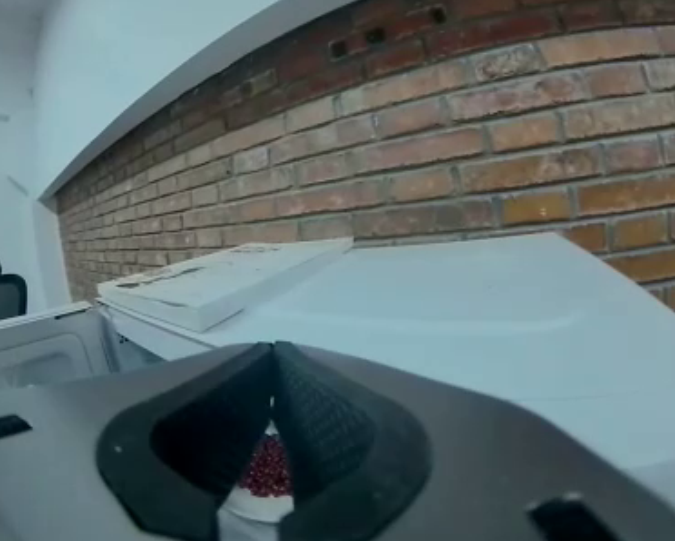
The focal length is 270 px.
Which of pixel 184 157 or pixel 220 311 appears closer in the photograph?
pixel 220 311

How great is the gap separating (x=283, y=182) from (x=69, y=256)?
6.290ft

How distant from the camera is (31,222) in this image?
4.047 feet

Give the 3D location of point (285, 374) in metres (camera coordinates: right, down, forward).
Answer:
(-0.019, 0.040, 0.104)

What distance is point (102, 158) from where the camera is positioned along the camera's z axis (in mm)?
874

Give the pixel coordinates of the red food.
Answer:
(267,465)

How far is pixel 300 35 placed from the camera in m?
0.430

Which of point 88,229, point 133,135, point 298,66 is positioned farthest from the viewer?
point 88,229

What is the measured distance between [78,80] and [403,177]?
3.951 ft

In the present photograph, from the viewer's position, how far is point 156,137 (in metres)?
0.681

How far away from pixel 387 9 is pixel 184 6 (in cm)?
43.2

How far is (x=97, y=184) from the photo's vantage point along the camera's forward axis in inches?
37.20

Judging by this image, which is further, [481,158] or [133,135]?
[133,135]

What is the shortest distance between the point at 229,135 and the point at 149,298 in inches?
21.18

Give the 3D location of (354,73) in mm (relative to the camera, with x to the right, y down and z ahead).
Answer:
(46, -354, 426)

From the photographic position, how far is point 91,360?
0.706 feet

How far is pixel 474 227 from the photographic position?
44.0cm

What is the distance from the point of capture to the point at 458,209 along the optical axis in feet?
1.448
